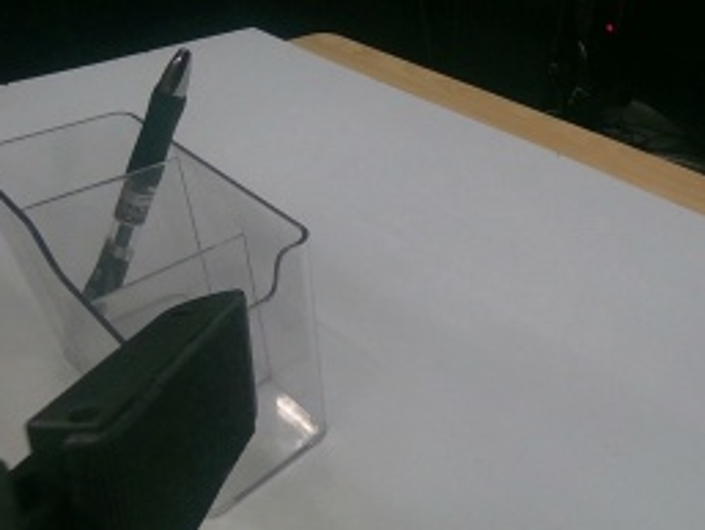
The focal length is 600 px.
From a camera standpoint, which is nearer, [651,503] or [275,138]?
[651,503]

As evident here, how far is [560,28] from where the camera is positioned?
1789 mm

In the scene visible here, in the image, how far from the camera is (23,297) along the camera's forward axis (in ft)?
1.089

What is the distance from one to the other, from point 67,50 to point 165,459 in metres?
1.010

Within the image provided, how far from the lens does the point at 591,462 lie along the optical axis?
23.4 centimetres

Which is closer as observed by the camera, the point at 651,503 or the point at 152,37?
the point at 651,503

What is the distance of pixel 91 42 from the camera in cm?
96.4

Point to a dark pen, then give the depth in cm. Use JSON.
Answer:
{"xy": [149, 130], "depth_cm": 23.7}

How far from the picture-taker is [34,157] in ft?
0.822

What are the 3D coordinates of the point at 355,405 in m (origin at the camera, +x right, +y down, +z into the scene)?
(0.002, 0.062, 0.266)

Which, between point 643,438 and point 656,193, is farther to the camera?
point 656,193

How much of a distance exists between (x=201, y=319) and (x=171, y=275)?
0.451 ft

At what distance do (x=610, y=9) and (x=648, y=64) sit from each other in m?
0.234

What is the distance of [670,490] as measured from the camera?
22.1cm

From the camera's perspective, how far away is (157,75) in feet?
1.896

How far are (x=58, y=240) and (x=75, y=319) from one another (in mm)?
50

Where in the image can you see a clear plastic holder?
[272,243]

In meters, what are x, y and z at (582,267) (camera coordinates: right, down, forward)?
(0.136, 0.002, 0.337)

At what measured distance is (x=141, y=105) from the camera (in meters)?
0.522
